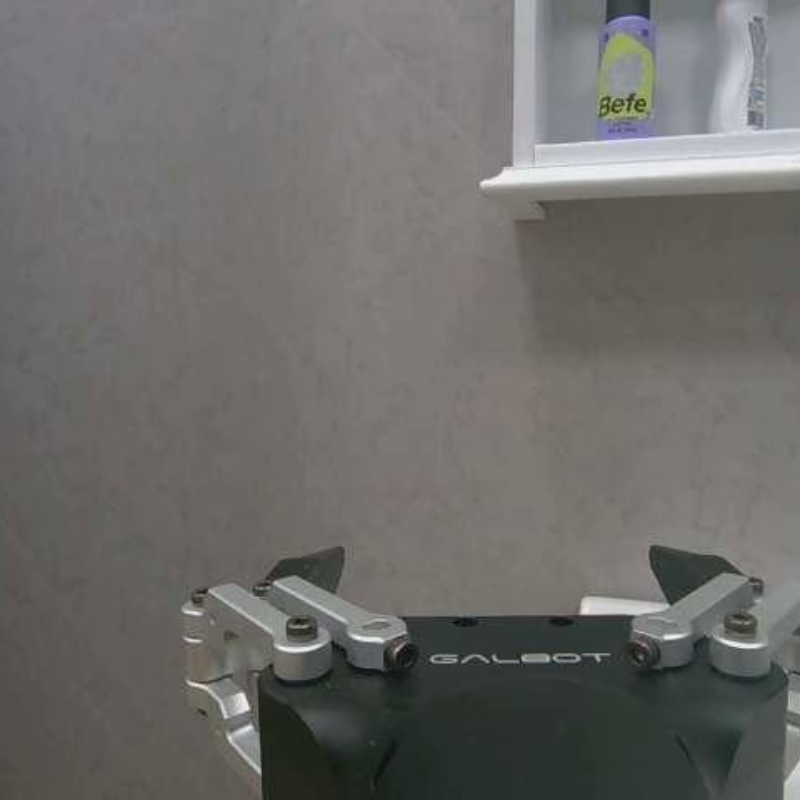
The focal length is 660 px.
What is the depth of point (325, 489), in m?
0.707
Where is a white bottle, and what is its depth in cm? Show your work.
Pixel: (737, 109)
Edges: (720, 66), (765, 67)
Apparent size = sqrt((765 - 720)^2 + (67 - 66)^2) = 45 px
Physical size ≈ 3.4 cm
Distance = focal length * physical size / apparent size = 660 * 3.4 / 45 = 49.9 cm
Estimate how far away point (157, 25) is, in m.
0.699
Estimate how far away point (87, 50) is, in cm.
72.7
